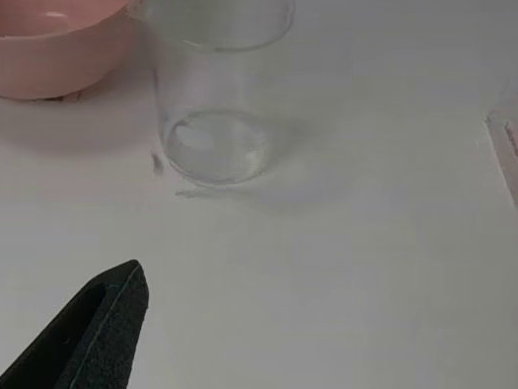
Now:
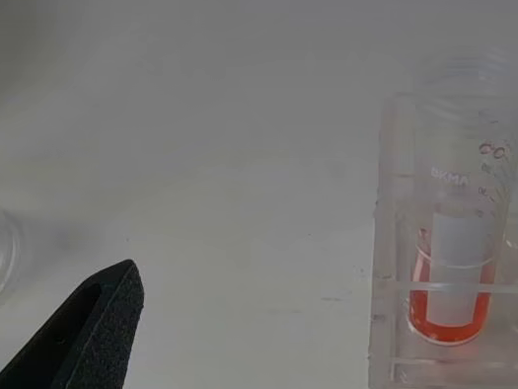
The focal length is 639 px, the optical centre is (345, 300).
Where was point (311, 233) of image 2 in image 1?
[447, 128]
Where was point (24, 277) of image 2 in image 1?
[277, 155]
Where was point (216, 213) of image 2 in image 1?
[385, 117]
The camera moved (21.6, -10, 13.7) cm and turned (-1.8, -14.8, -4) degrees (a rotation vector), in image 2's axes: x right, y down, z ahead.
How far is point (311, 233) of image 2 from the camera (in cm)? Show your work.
Match in image 1: (447, 128)
Lens distortion: small
Corrected for the turn = (447, 128) rotated by (1.8, 14.8, 4) degrees = (644, 105)
Disparity in x = 644 − 311 = 333 px
Pixels from centre = 644 − 345 = 299 px
Depth = (focal length × move right − pixels from centre × move ahead) / disparity = (639 × 21.6 − 299 × 13.7) / 333 = (13802.4 − 4096.3) / 333 = 9706.1 / 333 = 29.1 cm
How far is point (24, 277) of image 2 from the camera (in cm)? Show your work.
Match in image 1: (277, 155)
Lens distortion: small
Corrected for the turn = (277, 155) rotated by (1.8, 14.8, 4) degrees = (454, 134)
Disparity in x = 454 − 24 = 430 px
Pixels from centre = 454 − 345 = 109 px
Depth = (focal length × move right − pixels from centre × move ahead) / disparity = (639 × 21.6 − 109 × 13.7) / 430 = (13802.4 − 1493.3) / 430 = 12309.1 / 430 = 28.6 cm
